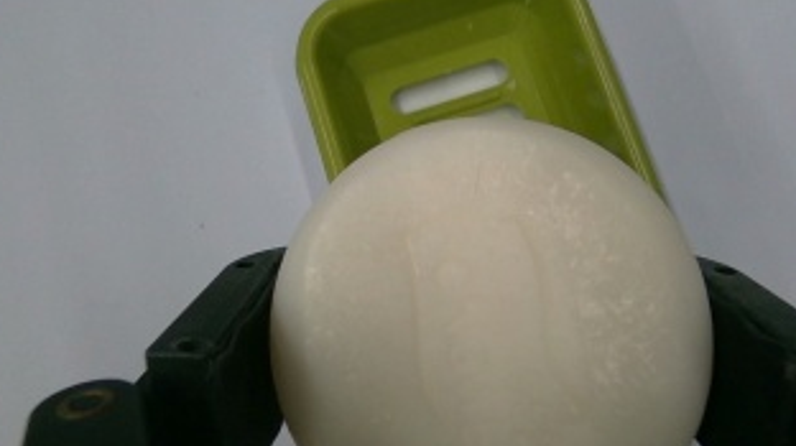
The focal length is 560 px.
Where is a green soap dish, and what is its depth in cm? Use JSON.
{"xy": [463, 39], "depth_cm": 19.4}
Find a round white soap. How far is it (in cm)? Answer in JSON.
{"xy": [491, 314], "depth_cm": 7.2}
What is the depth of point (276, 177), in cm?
20.5
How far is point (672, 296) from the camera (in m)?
0.073
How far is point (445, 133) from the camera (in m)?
0.079
